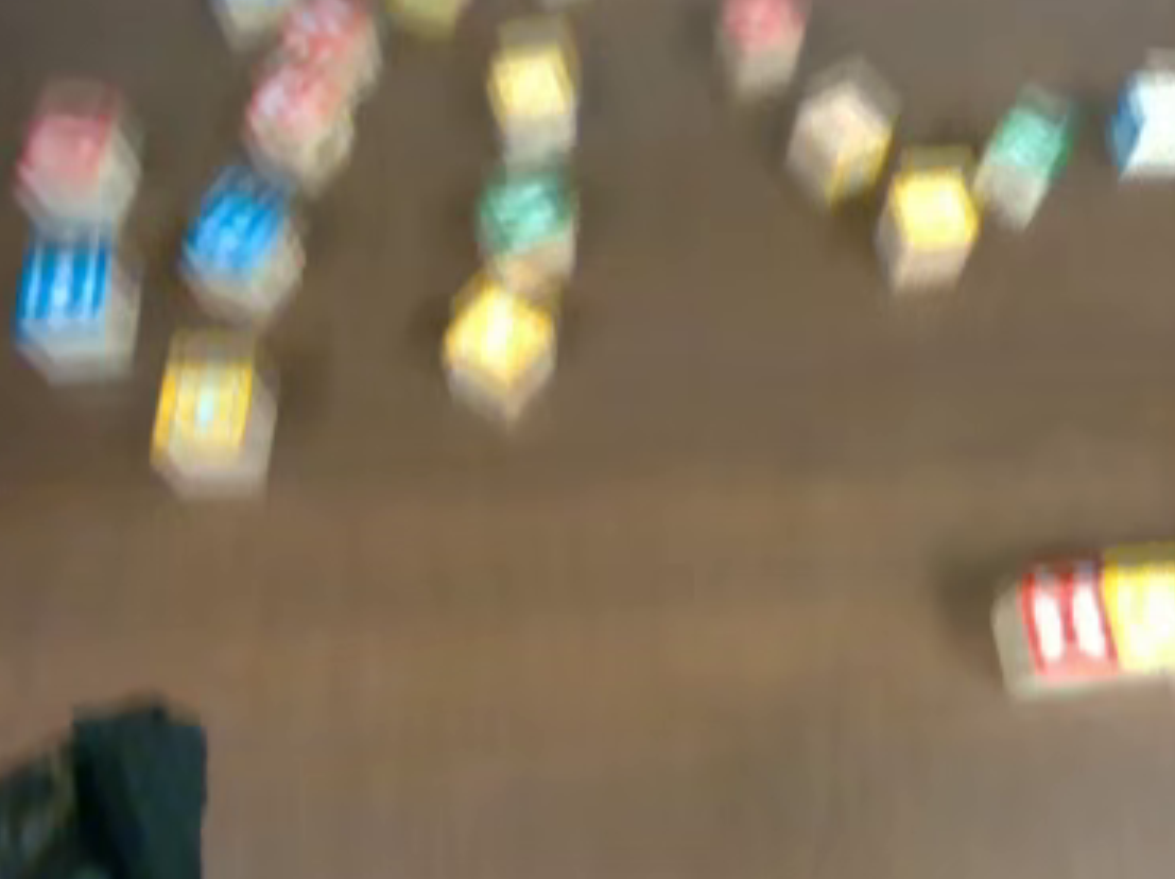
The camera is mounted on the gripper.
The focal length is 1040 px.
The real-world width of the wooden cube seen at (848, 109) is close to 4.0 centimeters.
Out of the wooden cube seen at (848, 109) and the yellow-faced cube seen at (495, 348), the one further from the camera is the wooden cube.
